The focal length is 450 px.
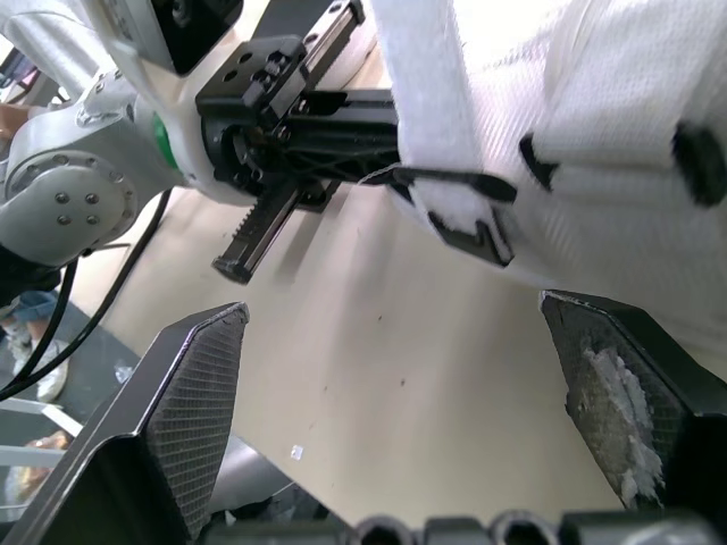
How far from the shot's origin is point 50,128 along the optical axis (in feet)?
0.610

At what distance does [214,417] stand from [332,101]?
0.373ft

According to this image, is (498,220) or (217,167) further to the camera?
(217,167)

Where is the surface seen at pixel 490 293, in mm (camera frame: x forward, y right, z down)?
(144, 41, 6)

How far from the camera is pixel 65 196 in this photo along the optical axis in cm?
18.5

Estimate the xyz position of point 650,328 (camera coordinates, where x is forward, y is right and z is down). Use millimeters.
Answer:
(71, 46, 9)

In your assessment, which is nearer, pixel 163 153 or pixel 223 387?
pixel 223 387

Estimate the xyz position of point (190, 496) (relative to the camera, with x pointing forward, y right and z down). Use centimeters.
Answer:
(6.7, -2.7, 3.4)

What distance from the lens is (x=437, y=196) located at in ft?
0.337

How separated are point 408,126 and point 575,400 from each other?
0.210 ft

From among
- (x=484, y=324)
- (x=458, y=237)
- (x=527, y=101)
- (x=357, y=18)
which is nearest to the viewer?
(x=527, y=101)

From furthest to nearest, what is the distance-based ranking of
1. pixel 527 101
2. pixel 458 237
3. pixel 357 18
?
pixel 357 18
pixel 458 237
pixel 527 101

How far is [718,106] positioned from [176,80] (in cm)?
14.4

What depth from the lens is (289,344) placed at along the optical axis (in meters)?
0.185

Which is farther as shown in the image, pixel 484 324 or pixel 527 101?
pixel 484 324

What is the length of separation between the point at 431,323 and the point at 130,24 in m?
0.131

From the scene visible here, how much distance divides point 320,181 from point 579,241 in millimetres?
103

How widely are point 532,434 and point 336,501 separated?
0.068 metres

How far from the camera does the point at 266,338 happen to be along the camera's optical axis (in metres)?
0.193

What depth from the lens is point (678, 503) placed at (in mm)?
60

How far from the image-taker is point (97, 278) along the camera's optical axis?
30.0 centimetres

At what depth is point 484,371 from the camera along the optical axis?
0.442ft

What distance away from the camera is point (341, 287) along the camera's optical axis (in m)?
0.181
